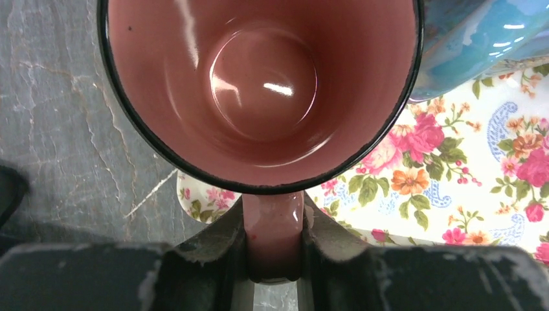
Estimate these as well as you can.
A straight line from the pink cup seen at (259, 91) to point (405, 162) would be 0.12 m long.
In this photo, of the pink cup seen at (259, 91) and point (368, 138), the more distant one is the pink cup seen at (259, 91).
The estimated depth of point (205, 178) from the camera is 0.08 m.
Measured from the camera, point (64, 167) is 0.22 m away.
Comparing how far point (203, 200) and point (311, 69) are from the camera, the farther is point (203, 200).
